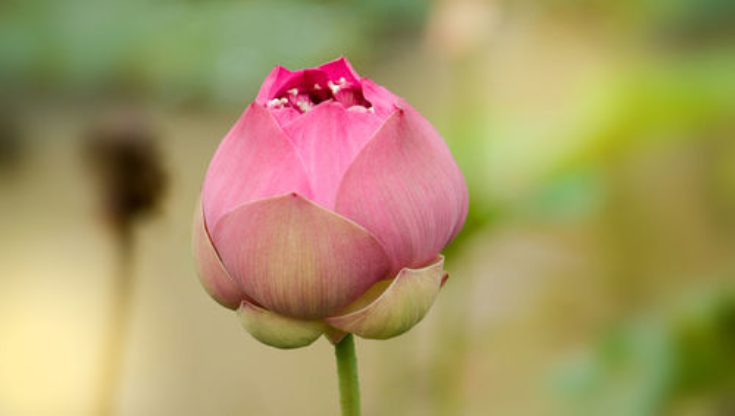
Work out how far the pink petal located at column 299, row 256 is from the camera's viewpoint. (Unit: metres) 0.435 m
How far is the lotus bud located at column 328, row 210 from me, looking through this camera? (Unit: metres) 0.433 m
Measure the width of the lotus bud located at column 328, row 210 from the image. (Unit: metres) 0.099 m
How far is the lotus bud located at column 328, row 210 to the pink petal located at column 299, row 256? (Unit: metres) 0.019 m
